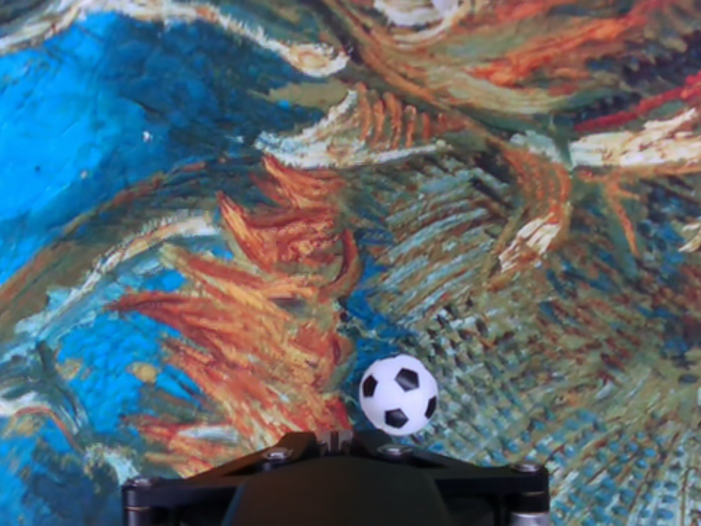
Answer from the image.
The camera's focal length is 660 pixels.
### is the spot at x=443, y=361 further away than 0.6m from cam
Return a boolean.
false

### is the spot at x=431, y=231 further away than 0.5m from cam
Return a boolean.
false

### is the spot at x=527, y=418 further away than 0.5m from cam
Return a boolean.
false

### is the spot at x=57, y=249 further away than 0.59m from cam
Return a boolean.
false

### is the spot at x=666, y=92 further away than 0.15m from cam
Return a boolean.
true

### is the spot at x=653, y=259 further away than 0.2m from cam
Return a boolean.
true

